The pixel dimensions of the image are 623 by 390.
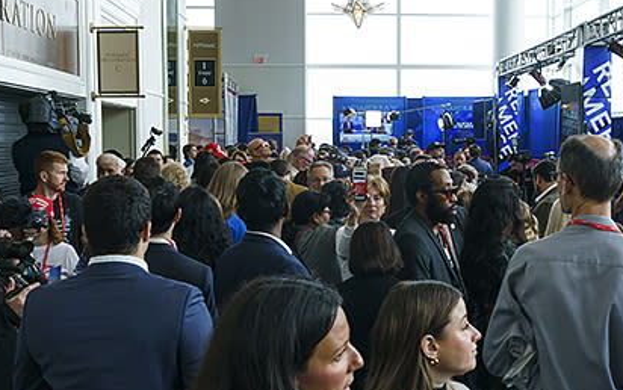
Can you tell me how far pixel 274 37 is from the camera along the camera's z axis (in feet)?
70.3

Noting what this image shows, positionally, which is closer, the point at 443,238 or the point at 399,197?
the point at 443,238

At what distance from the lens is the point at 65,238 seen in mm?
4190

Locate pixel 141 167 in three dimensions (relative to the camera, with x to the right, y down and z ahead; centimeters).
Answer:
(-105, -17, 500)

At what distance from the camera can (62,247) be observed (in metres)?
3.71

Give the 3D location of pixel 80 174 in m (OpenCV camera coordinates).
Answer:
(-1.60, -0.14, 5.66)

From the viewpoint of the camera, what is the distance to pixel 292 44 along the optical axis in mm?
21524

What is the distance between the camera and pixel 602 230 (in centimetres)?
242

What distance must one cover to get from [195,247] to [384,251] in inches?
40.0

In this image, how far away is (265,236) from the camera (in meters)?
3.35

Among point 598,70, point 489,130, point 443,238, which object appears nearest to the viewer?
point 443,238

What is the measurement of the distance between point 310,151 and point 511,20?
13890 millimetres

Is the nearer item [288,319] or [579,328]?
[288,319]

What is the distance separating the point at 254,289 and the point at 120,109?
29.1 feet

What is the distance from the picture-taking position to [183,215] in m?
3.69

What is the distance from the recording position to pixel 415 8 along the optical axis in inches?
857

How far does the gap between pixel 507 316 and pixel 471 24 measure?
20.3 m

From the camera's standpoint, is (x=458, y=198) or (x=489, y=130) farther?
(x=489, y=130)

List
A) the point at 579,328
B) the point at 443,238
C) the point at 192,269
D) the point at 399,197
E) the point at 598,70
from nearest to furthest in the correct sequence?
the point at 579,328
the point at 192,269
the point at 443,238
the point at 399,197
the point at 598,70

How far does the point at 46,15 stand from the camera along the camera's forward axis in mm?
6764

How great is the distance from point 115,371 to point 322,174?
4.28 metres

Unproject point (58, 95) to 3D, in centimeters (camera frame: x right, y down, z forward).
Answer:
(-212, -83, 683)

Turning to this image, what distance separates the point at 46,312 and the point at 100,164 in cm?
409
